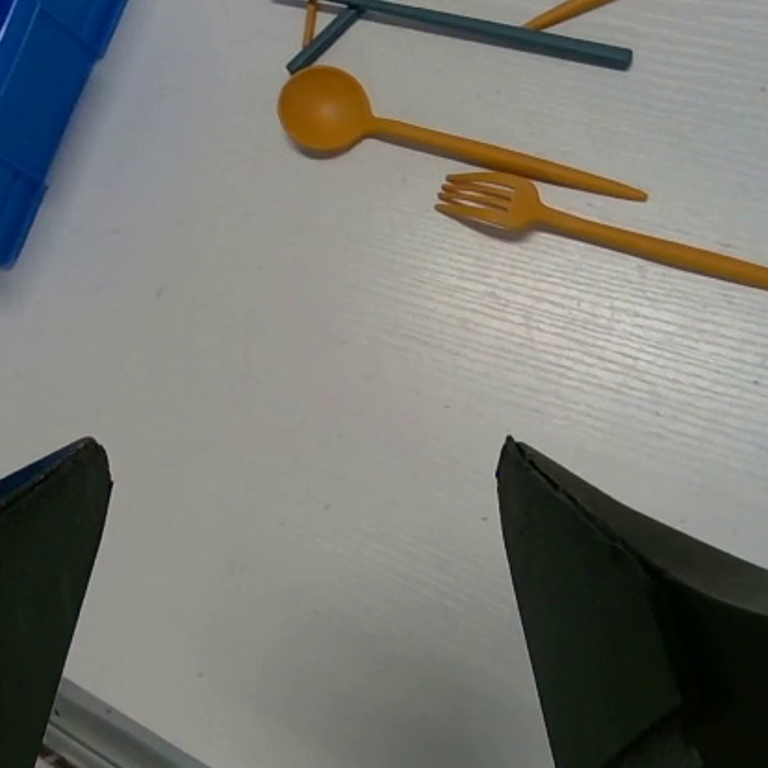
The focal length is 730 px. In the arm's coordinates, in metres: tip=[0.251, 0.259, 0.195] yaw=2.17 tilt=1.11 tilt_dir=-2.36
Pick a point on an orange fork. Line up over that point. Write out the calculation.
Orange fork: at (629, 238)
Where the gripper would land: (459, 490)
Gap right in the picture ≈ 0.075 m
Gap up in the picture ≈ 0.105 m
Picture right, in the arm's axes = (cos(yaw), sin(yaw)) = (cos(2.17), sin(2.17)) = (-0.564, 0.826)
Picture up, in the arm's axes = (-sin(yaw), cos(yaw)) = (-0.826, -0.564)
Move = gap right × picture right + gap up × picture up = 0.075 × (-0.564, 0.826) + 0.105 × (-0.826, -0.564) = (-0.129, 0.003) m
Goal = tip + move = (0.251, 0.259) + (-0.129, 0.003) = (0.122, 0.262) m
Distance to move = √((-0.129)² + 0.003²) = 0.129 m
Lined up to begin with (within 0.02 m)? 0.129 ≥ 0.02, so no
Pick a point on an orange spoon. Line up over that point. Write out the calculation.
Orange spoon: at (442, 141)
Where the gripper would land: (459, 490)
Gap right in the picture ≈ -0.003 m
Gap up in the picture ≈ 0.159 m
Picture right, in the arm's axes = (cos(yaw), sin(yaw)) = (cos(2.17), sin(2.17)) = (-0.564, 0.826)
Picture up, in the arm's axes = (-sin(yaw), cos(yaw)) = (-0.826, -0.564)
Move = gap right × picture right + gap up × picture up = -0.003 × (-0.564, 0.826) + 0.159 × (-0.826, -0.564) = (-0.130, -0.092) m
Goal = tip + move = (0.251, 0.259) + (-0.130, -0.092) = (0.121, 0.167) m
Distance to move = √((-0.130)² + (-0.092)²) = 0.159 m
Lined up to begin with (within 0.02 m)? 0.159 ≥ 0.02, so no
